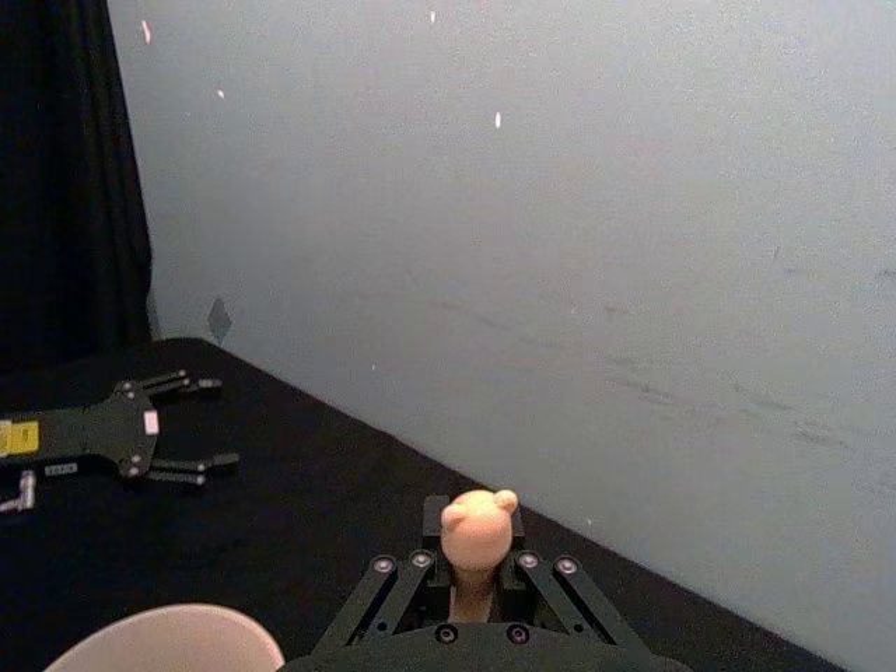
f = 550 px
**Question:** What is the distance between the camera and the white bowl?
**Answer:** From where the picture was taken, the white bowl is about 32.0cm away.

